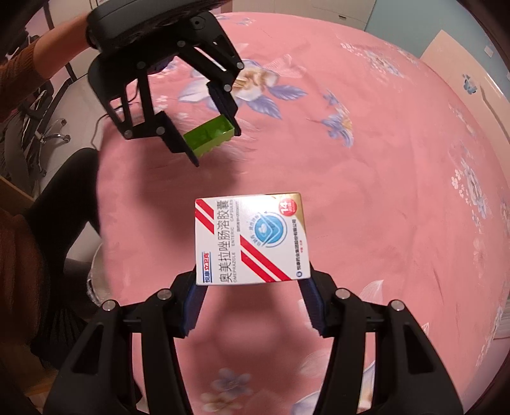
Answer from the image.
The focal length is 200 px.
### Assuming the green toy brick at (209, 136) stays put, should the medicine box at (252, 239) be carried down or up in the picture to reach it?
up

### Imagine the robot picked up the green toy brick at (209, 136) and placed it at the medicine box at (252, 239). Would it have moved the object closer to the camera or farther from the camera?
closer

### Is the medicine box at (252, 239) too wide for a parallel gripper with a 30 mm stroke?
yes

